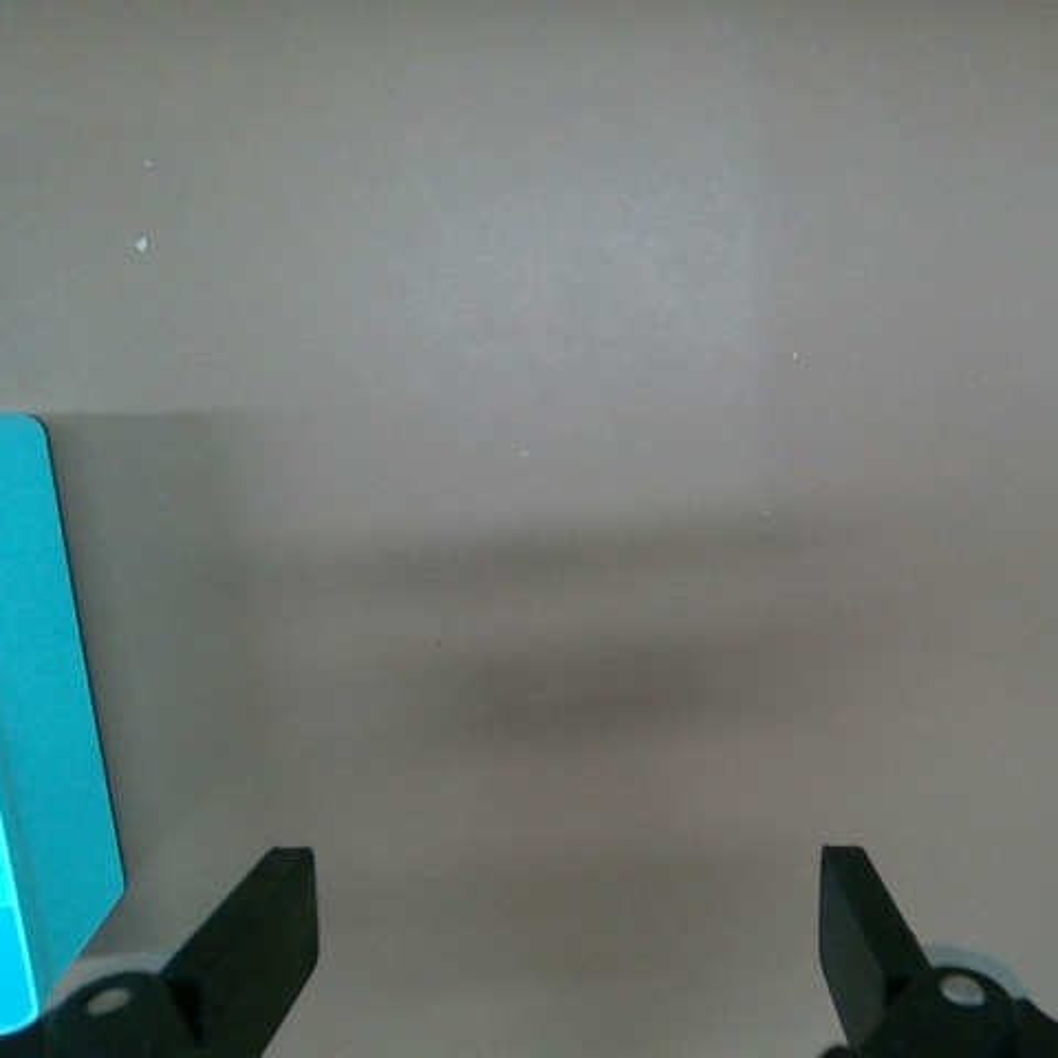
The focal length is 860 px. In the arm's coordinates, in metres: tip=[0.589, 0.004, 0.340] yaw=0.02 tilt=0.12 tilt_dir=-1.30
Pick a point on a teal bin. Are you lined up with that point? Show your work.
Teal bin: at (16, 865)
Going straight down, the gripper lands at: (587, 525)
Offset right in the image ≈ -0.289 m
Offset up in the image ≈ -0.143 m
Image right, in the arm's axes = (cos(yaw), sin(yaw)) = (cos(0.02), sin(0.02)) = (1.000, 0.020)
Image up, in the arm's axes = (-sin(yaw), cos(yaw)) = (-0.020, 1.000)
Move = offset right × image right + offset up × image up = -0.289 × (1.000, 0.020) + (-0.143) × (-0.020, 1.000) = (-0.286, -0.149) m
Target = tip + move = (0.589, 0.004) + (-0.286, -0.149) = (0.303, -0.145) m
Distance to move = √((-0.286)² + (-0.149)²) = 0.322 m
Lined up (within 0.02 m)? 0.322 ≥ 0.02, so no
